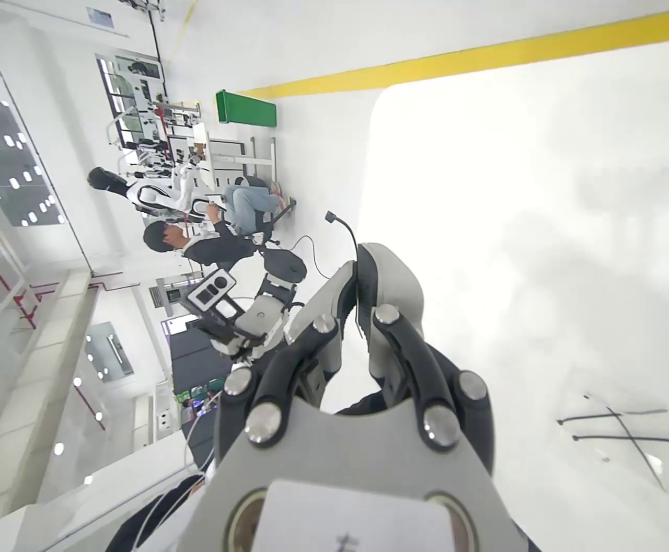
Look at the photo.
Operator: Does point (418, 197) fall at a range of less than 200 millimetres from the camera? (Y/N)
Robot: N
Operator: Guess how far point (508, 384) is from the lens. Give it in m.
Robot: around 0.327 metres
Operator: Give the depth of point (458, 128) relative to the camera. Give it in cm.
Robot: around 31.5 centimetres
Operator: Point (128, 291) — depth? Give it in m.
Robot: around 5.610 metres
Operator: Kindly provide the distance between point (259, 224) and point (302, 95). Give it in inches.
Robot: around 44.6 inches
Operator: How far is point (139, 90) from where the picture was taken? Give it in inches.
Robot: around 204.2 inches
